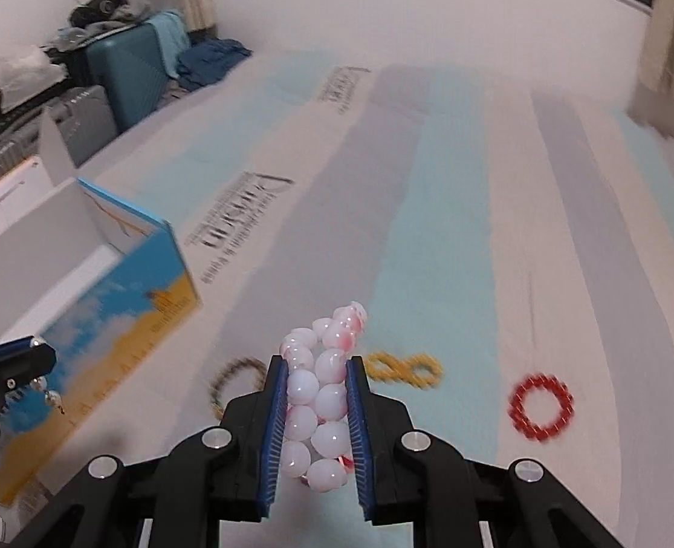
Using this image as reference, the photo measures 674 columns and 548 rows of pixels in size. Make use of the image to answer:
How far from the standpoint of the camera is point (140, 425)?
293mm

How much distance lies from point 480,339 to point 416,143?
0.465 meters

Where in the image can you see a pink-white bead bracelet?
[320, 398]

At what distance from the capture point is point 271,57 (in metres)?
1.035

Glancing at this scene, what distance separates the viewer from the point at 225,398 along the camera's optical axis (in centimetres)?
32.0

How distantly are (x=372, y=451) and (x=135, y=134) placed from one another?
95.4 cm

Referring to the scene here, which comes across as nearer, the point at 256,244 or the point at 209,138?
the point at 256,244

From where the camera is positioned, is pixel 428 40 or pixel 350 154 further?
pixel 428 40

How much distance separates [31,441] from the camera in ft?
0.761

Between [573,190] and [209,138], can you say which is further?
[209,138]

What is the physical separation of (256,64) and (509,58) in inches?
30.88

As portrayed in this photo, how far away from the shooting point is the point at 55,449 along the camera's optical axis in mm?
259

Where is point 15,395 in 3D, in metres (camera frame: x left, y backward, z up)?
(0.265, -0.210, -0.101)

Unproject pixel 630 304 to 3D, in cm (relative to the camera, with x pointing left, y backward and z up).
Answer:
(-41.6, -40.4, -4.2)

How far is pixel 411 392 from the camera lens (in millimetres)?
333

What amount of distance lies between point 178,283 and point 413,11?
103.8cm

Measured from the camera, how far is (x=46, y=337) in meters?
0.229

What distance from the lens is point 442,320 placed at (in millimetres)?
394
